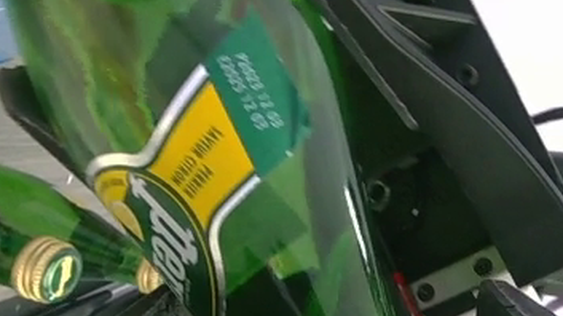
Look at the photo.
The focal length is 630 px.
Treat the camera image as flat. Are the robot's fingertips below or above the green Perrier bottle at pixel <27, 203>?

In the camera image, the robot's fingertips are below the green Perrier bottle at pixel <27, 203>.

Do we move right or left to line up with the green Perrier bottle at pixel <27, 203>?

Hmm, left.

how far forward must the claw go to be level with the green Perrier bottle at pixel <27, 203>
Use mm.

Something like 149 mm.

